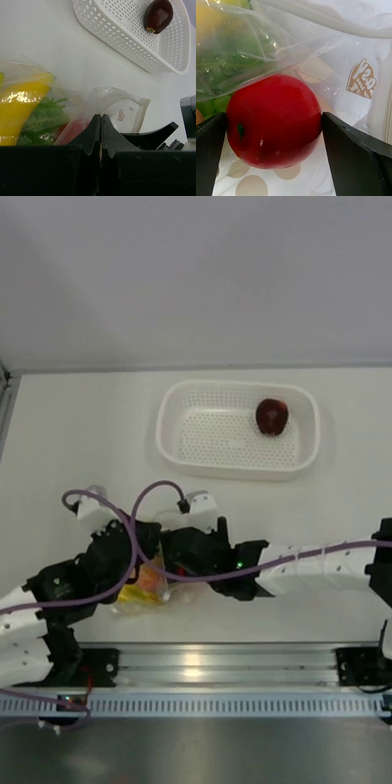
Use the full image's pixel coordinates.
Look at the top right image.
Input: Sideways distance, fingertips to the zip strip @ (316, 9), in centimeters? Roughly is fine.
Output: 4 cm to the right.
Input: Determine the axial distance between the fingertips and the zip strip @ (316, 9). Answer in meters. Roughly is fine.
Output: 0.10 m.
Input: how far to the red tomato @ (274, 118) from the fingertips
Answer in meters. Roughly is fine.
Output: 0.03 m.
